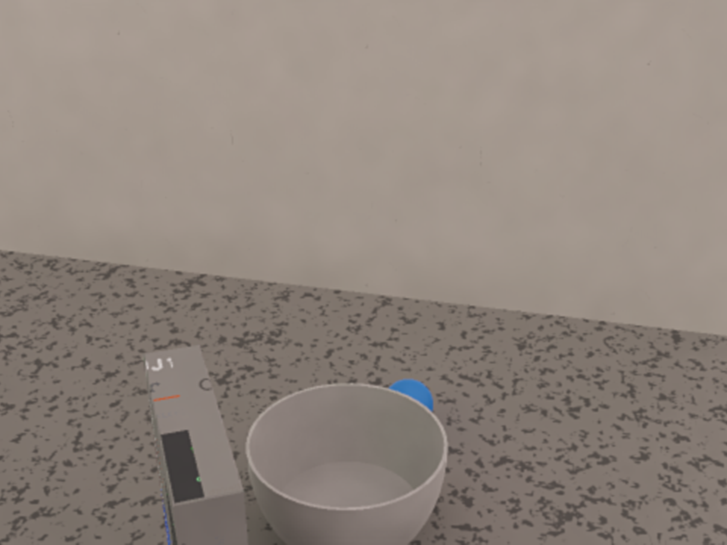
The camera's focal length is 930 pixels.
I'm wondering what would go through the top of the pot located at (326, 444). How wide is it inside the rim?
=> 13.1 cm.
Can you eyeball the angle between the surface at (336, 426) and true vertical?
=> 15 degrees.
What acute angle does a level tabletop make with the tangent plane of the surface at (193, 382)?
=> 0 degrees.
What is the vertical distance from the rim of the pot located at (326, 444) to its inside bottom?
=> 6.0 cm.
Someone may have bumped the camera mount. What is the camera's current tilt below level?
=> 28 degrees.
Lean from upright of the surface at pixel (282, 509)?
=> 4 degrees.
